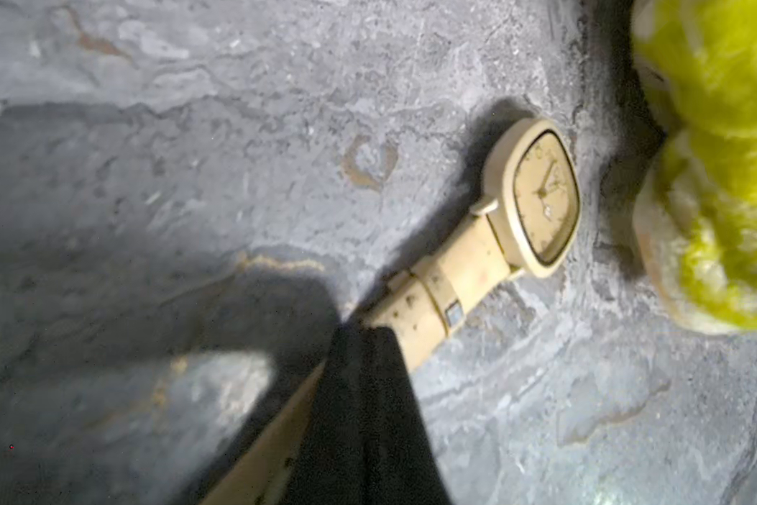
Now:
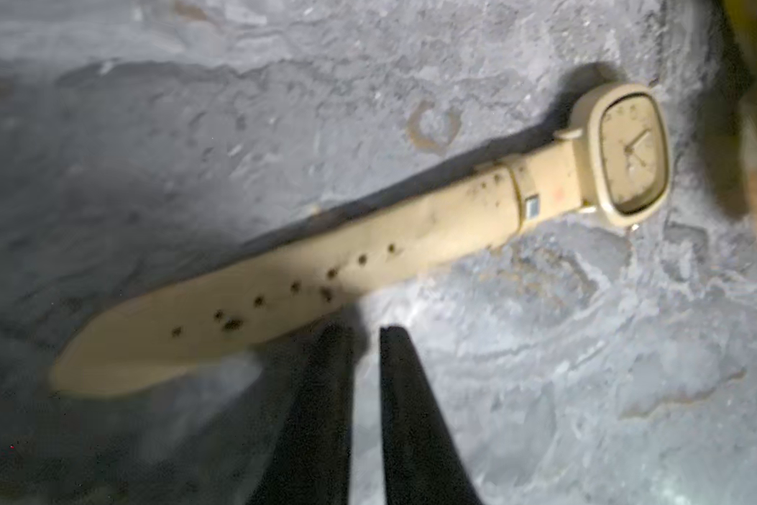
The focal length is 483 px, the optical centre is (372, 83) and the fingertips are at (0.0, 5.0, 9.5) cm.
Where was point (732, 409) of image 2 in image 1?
[661, 422]
